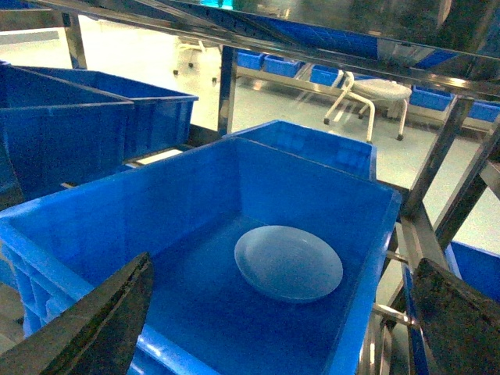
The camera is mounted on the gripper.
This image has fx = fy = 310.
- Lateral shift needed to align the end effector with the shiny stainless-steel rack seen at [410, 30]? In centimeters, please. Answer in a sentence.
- The left-right offset of the shiny stainless-steel rack seen at [410, 30] with respect to the end effector is 6.2 cm to the right.
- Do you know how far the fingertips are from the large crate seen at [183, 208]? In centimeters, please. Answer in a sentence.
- The large crate seen at [183, 208] lies roughly 44.6 cm from the fingertips.
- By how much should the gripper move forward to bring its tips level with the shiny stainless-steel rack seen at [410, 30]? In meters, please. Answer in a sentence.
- Looking down the gripper's axis, the fingertips are behind the shiny stainless-steel rack seen at [410, 30] by 0.088 m.
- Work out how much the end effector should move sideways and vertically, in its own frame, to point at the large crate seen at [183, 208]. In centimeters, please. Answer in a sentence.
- The in-plane displacement from the gripper axis to the large crate seen at [183, 208] amounts to 13.5 cm to the left and 21.6 cm down.
